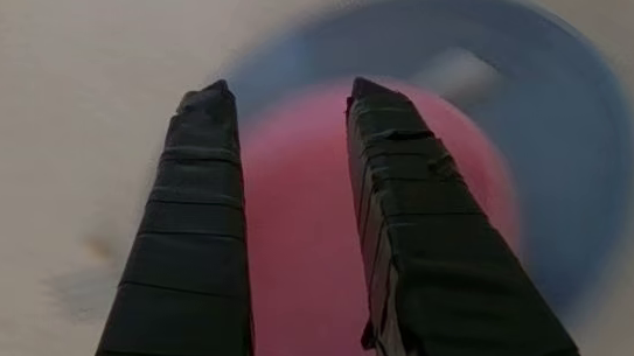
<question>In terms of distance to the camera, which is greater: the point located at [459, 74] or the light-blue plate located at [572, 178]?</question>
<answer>The point located at [459, 74].</answer>
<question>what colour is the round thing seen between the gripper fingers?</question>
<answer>pink</answer>
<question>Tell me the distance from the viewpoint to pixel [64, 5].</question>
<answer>539 mm.</answer>
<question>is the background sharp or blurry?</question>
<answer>blurry</answer>
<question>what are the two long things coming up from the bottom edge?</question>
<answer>gripper fingers wrapped in tape</answer>
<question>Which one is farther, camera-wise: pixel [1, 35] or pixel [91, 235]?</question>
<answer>Pixel [1, 35].</answer>
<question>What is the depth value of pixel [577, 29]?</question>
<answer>341 mm.</answer>
